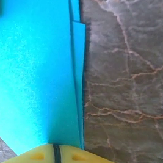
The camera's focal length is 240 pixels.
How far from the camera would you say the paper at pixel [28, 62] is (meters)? It's roughly 0.073 m from the lens.
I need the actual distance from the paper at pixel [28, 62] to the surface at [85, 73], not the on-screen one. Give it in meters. The distance is about 0.018 m.
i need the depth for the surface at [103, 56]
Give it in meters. Roughly 0.065 m.
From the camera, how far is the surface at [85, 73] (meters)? That's 0.070 m.
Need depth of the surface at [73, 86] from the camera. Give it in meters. Approximately 0.072 m.
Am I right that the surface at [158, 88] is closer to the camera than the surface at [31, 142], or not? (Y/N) Y.
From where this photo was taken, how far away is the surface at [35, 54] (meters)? The surface at [35, 54] sits about 0.071 m away.
